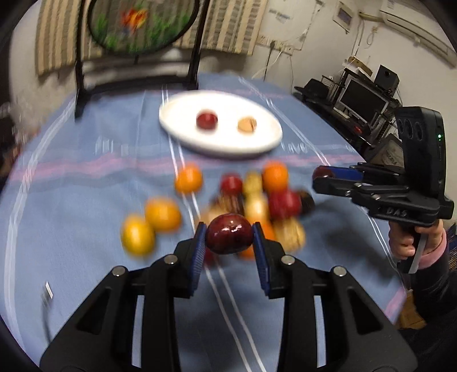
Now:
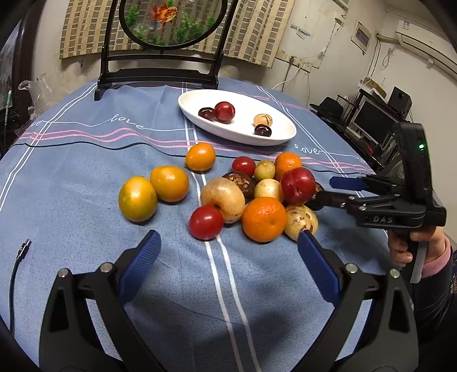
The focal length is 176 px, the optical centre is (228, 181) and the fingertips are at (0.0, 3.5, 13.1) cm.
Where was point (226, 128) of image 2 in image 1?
[211, 143]
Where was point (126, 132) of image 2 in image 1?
[112, 157]
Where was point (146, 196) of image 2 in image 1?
[144, 235]
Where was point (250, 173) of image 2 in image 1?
[238, 192]
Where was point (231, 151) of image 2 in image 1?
[218, 164]
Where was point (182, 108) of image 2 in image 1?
[165, 124]
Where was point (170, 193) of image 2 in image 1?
[166, 226]
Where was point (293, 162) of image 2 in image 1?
[279, 175]
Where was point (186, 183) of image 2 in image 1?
[178, 213]
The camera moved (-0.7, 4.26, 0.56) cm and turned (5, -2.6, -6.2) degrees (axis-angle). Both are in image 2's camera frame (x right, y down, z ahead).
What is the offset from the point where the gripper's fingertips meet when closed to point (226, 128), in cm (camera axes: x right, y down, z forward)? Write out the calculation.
Same point in image 1: (211, 143)
Lens distortion: small
Corrected for the turn = (211, 143) rotated by (-5, 2.6, 6.2) degrees = (223, 158)
Shift in y = 158 − 128 = 30 px
Pixels from centre = 158 − 181 = -23 px
Depth = (focal length × move down − pixels from centre × move ahead) ÷ shift = (176 × 4.26 − (-23) × 0.56) ÷ 30 = (749.76 − (-12.88)) ÷ 30 = 762.64 ÷ 30 = 25.4 cm
Right of the camera ≈ -0.2 cm
Down from the camera ≈ -7.8 cm
Offset = (right, down, depth) − fingertips = (-0.2, -7.8, 25.4) − (0.0, 3.5, 13.1) = (-0.2, -11.3, 12.3) cm
Is that point where the fingertips would close? no
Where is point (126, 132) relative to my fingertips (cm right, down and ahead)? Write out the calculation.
Same point in image 1: (112, 157)
Lens distortion: too large to triangulate
Depth by eye ≈ 22.2 cm
Right of the camera ≈ -15.1 cm
Down from the camera ≈ -7.3 cm
Offset = (right, down, depth) − fingertips = (-15.1, -7.3, 22.2) − (0.0, 3.5, 13.1) = (-15.1, -10.8, 9.1) cm
Is that point where the fingertips would close? no
